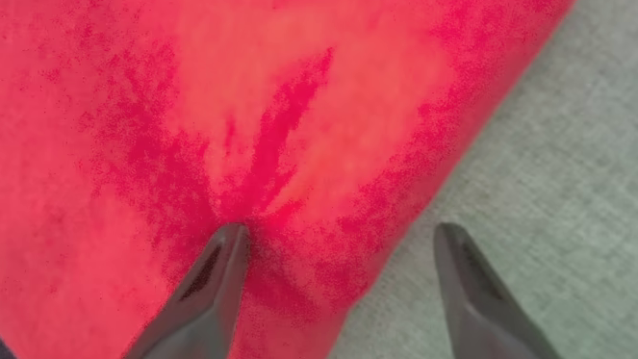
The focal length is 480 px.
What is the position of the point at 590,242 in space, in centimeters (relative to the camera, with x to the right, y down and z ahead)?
(6.0, 1.4, 10.1)

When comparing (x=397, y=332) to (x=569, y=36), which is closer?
(x=569, y=36)

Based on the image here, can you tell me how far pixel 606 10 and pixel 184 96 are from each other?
98 millimetres

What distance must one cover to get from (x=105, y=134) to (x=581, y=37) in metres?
0.12

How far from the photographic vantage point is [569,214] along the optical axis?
102 mm

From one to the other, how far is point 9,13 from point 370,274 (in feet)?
0.40

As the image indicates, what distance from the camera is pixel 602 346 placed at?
0.10m

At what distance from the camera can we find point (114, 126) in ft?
0.43

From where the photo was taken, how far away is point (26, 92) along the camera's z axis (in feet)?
0.44

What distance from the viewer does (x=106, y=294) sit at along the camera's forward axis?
13.8cm

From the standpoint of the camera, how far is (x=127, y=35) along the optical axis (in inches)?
4.94

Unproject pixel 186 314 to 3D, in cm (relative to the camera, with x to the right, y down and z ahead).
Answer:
(-2.3, 2.3, 8.1)

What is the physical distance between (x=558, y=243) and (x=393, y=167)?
41 millimetres

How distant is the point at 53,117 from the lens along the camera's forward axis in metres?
0.13

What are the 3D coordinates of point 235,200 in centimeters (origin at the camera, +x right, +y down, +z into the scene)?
(-2.1, 0.5, 12.1)

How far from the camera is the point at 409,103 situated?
0.340ft

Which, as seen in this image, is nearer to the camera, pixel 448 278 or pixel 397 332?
pixel 448 278

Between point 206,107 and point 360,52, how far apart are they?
0.04 meters

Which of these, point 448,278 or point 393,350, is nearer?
point 448,278

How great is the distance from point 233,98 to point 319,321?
61 mm

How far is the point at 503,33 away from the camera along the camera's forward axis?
0.10 m
